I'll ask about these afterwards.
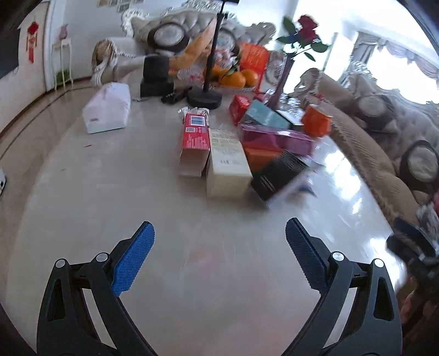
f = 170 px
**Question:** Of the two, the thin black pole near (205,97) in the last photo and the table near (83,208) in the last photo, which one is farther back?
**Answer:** The thin black pole

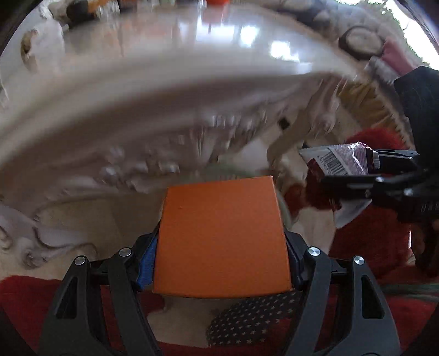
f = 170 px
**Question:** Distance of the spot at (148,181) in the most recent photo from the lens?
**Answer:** About 21.7 cm

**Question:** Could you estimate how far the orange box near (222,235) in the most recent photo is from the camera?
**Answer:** About 7.9 cm

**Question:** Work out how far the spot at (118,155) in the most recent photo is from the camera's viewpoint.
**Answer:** About 14.9 cm

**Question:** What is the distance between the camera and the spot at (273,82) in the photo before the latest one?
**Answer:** About 117.9 cm

